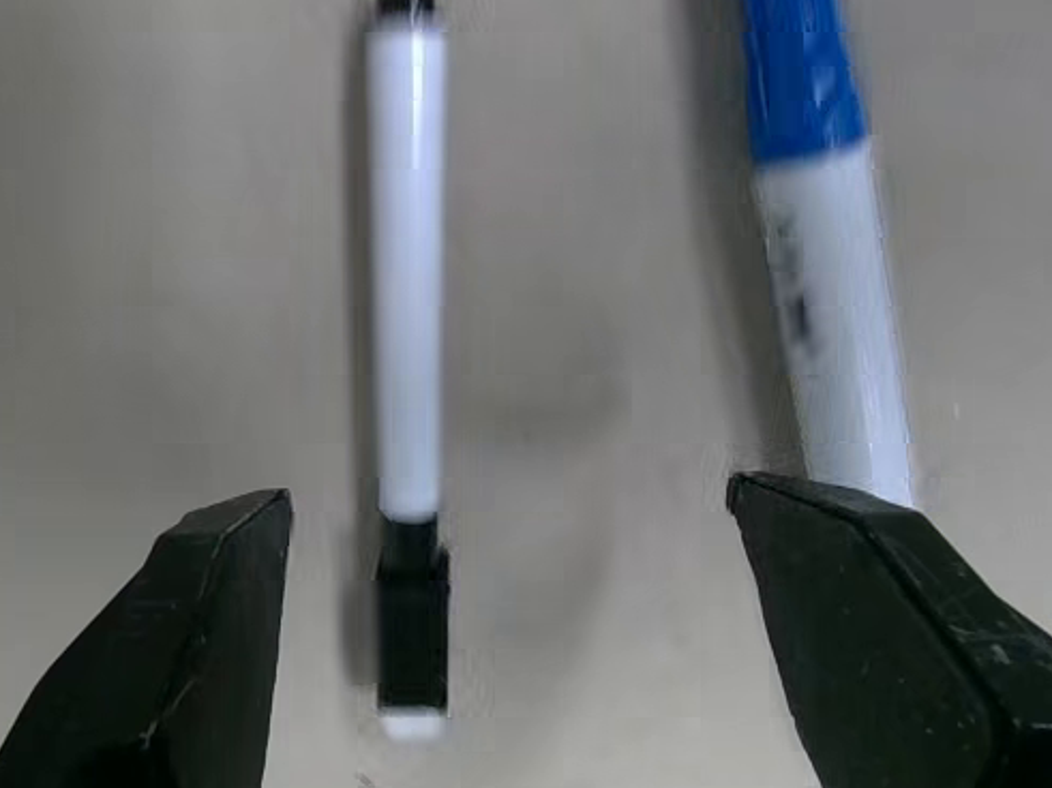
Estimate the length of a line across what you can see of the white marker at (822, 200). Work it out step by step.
Real size ≈ 1.4 cm
Edge pixels: (762, 211), (876, 192)
Size in the image = √((876 - 762)² + (211 - 192)²) = 116 px
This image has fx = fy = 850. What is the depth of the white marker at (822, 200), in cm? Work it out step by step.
Distance = focal length · real size / size in the image = 850 · 1.4 / 116 = 10.3 cm
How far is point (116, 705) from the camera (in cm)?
6.2
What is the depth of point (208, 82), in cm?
12.0
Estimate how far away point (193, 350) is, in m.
0.137
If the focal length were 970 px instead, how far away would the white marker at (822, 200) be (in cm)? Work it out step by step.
Distance = focal length · real size / size in the image = 970 · 1.4 / 116 = 11.7 cm
